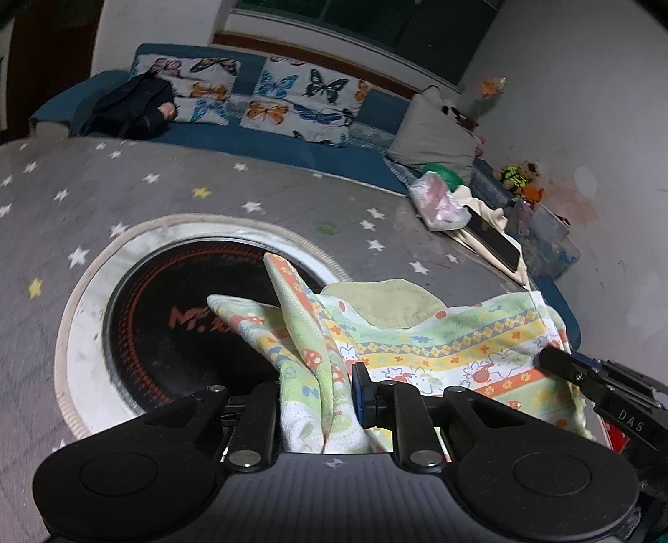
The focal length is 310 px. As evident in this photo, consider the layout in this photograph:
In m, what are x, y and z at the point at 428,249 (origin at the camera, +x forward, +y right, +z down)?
(0.498, 0.154, -0.075)

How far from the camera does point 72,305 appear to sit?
212mm

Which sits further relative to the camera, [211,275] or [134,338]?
[211,275]

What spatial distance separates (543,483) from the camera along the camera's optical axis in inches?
1.73

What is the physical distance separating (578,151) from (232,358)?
2.100 m

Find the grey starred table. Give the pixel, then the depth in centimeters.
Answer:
(125, 188), 33.5 centimeters

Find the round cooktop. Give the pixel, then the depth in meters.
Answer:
(175,318), 0.257 meters

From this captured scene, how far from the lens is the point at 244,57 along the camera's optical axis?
1.293 meters

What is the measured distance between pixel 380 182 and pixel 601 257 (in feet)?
4.249

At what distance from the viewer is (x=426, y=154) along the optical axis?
68.47 inches

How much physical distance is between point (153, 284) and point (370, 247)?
0.943 feet

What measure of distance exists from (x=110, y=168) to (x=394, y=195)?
0.520m

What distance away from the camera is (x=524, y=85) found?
160.8 cm

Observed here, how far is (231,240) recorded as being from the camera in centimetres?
34.8

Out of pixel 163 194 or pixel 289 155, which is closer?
pixel 163 194

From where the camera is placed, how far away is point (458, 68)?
215.9cm

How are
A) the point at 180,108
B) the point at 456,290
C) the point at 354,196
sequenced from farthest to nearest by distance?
the point at 180,108 > the point at 354,196 > the point at 456,290

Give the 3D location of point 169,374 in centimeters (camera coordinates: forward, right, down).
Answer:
(22.2, -13.6, 6.5)

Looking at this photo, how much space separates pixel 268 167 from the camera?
493 millimetres

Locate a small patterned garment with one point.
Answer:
(443,347)

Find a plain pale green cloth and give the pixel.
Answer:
(388, 305)
